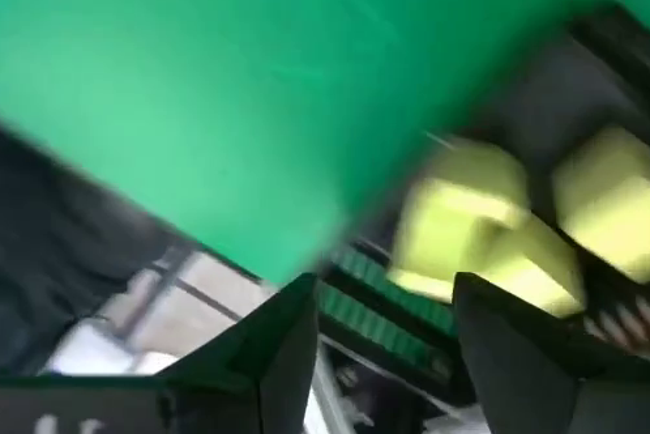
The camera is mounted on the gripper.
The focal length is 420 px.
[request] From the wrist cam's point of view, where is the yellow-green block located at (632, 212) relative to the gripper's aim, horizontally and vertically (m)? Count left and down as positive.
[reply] -0.08, -0.01
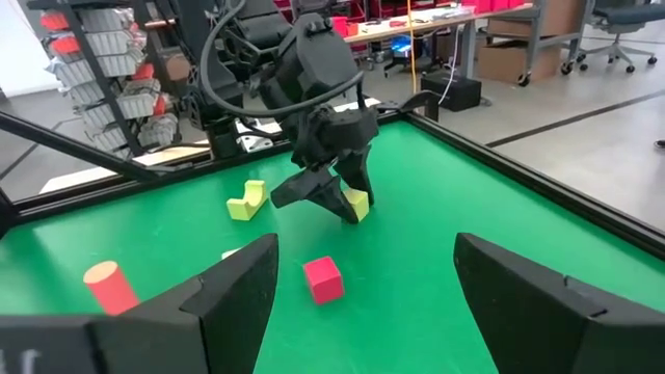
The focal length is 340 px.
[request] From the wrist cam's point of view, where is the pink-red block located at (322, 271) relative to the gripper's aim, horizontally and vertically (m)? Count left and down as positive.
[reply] 0.02, 0.13
